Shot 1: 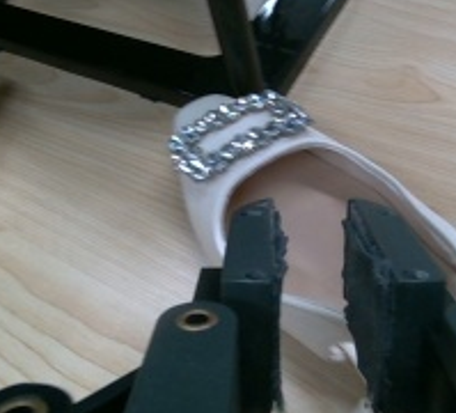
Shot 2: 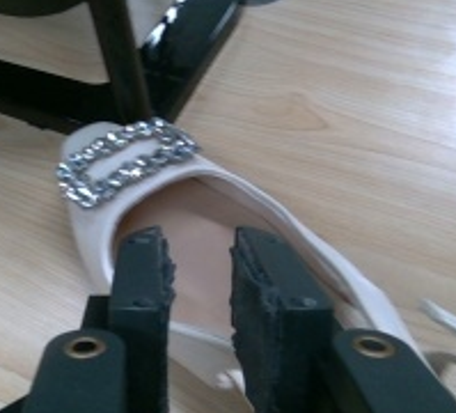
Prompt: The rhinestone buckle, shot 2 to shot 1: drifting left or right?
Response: right

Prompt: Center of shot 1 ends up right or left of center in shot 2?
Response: left

